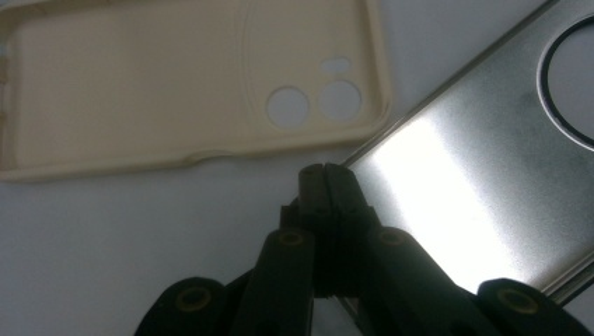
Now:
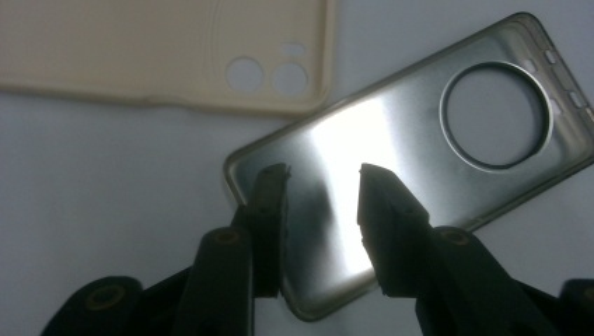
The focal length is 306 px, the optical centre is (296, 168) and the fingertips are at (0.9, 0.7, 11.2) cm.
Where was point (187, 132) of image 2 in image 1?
[237, 184]
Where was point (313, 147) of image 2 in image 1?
[379, 178]
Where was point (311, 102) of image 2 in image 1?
[372, 122]
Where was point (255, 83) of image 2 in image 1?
[301, 113]
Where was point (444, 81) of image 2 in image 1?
[536, 56]
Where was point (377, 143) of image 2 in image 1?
[462, 155]
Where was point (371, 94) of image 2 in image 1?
[443, 95]
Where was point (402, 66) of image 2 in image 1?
[475, 52]
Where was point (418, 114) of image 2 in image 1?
[509, 105]
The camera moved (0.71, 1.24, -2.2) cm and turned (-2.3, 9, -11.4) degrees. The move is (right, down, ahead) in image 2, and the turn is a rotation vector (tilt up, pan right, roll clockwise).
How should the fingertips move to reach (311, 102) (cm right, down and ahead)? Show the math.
In image 1: (372, 122)
Lens distortion: small
Without the rotation = (372, 122) rotated by (2.3, -9, 11.4) degrees = (332, 122)
Parallax in x = 332 − 311 = 21 px
Pixels from centre = 332 − 296 = 36 px
Depth = (focal length × move right − pixels from centre × move ahead) / parallax = (306 × 0.71 − 36 × (-2.2)) / 21 = (217.26 − (-79.2)) / 21 = 296.46 / 21 = 14.1 cm
Right of the camera = (x − centre x) × depth / focal length = (311 − 296) × 14.1 / 306 = 0.7 cm
Down from the camera = (y − centre y) × depth / focal length = (102 − 168) × 14.1 / 306 = -3.0 cm
From the fingertips = (right, down, depth) − fingertips = (0.7, -3.0, 14.1) − (0.9, 0.7, 11.2) = (-0.2, -3.7, 2.9) cm
Between the fingers? no
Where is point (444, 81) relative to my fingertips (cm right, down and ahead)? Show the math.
In image 1: (536, 56)
Lens distortion: small
Without the rotation = (536, 56) rotated by (2.3, -9, 11.4) degrees = (485, 95)
Parallax in x = 485 − 444 = 41 px
Pixels from centre = 485 − 296 = 189 px
Depth = (focal length × move right − pixels from centre × move ahead) / parallax = (306 × 0.71 − 189 × (-2.2)) / 41 = (217.26 − (-415.8)) / 41 = 633.06 / 41 = 15.4 cm
Right of the camera = (x − centre x) × depth / focal length = (444 − 296) × 15.4 / 306 = 7.4 cm
Down from the camera = (y − centre y) × depth / focal length = (81 − 168) × 15.4 / 306 = -4.4 cm
From the fingertips = (right, down, depth) − fingertips = (7.4, -4.4, 15.4) − (0.9, 0.7, 11.2) = (6.5, -5.1, 4.2) cm
Between the fingers? no
